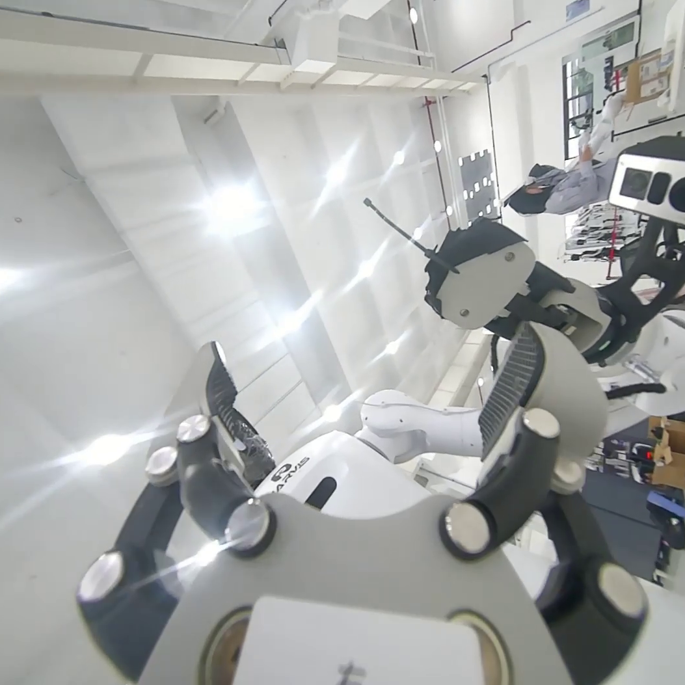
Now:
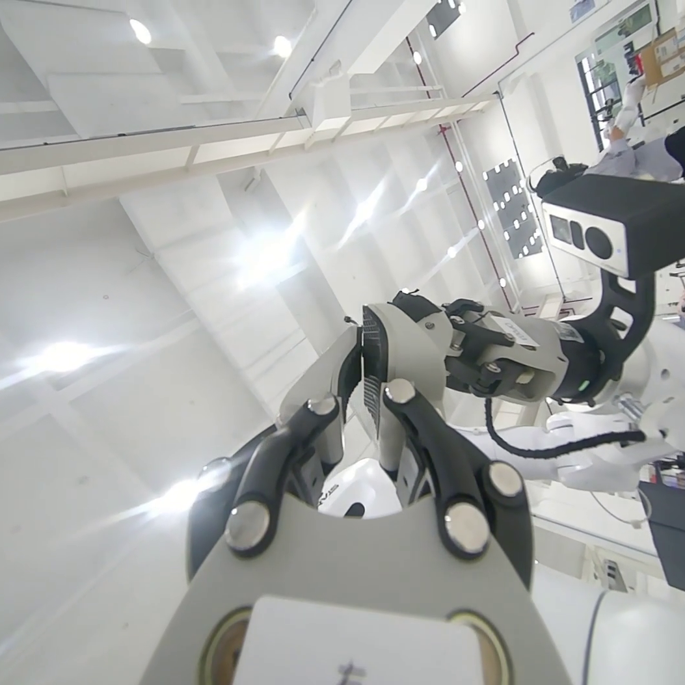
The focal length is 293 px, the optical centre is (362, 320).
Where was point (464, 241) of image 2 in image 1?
[431, 224]
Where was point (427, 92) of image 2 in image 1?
[418, 57]
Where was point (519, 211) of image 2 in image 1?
[485, 204]
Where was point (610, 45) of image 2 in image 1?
[593, 54]
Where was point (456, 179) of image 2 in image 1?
[433, 159]
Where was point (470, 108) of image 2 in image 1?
[458, 87]
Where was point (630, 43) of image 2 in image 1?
[610, 58]
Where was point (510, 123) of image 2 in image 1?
[492, 112]
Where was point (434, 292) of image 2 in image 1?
[395, 270]
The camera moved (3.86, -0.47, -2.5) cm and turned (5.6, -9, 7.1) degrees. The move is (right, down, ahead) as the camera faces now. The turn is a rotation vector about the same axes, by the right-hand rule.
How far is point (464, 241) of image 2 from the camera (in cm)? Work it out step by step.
In image 1: (431, 224)
Lens distortion: small
With the camera's turn undone = (431, 224) rotated by (-5.6, 9, -7.1) degrees = (468, 240)
Parallax in x = 468 - 464 = 4 px, too small to triangulate
Estimated depth ≈ 590.5 cm
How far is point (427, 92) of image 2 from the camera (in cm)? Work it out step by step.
In image 1: (418, 57)
Lens distortion: small
With the camera's turn undone = (418, 57) rotated by (-5.6, 9, -7.1) degrees = (431, 90)
Parallax in x = 431 - 427 = 4 px, too small to triangulate
Estimated depth ≈ 535.9 cm
